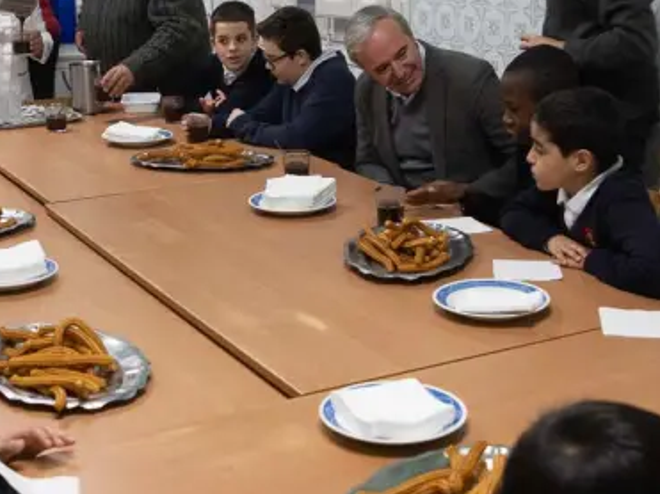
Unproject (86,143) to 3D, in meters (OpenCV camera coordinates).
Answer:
(-0.87, -0.37, 4.14)

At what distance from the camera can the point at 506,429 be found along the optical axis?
187 cm

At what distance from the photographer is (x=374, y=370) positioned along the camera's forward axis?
2.11 m

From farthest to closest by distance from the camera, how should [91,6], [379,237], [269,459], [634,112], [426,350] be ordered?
[91,6]
[634,112]
[379,237]
[426,350]
[269,459]

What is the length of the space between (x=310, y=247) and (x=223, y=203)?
53 centimetres

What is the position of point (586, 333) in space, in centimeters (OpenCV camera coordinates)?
(51, 17, 230)

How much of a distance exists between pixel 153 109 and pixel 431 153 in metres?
1.36

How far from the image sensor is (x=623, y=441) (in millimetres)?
1016

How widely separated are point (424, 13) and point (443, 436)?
3563mm

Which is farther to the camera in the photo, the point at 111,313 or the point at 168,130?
the point at 168,130

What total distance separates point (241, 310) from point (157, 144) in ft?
5.87

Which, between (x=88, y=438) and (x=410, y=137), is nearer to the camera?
(x=88, y=438)

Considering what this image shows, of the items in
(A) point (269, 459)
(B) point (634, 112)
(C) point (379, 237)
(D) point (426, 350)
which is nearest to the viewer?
(A) point (269, 459)

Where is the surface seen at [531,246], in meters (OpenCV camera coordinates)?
(0.51, 0.00, 2.98)

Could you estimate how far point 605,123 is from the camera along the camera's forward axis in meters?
2.81

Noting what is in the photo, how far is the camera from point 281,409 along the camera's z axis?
1.96 m

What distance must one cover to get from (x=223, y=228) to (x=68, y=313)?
687mm

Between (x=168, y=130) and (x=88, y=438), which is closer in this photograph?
(x=88, y=438)

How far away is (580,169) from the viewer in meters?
2.85

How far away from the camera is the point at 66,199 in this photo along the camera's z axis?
3.35m

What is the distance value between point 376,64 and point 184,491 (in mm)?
2146

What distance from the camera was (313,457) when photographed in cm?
179

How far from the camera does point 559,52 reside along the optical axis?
11.2ft
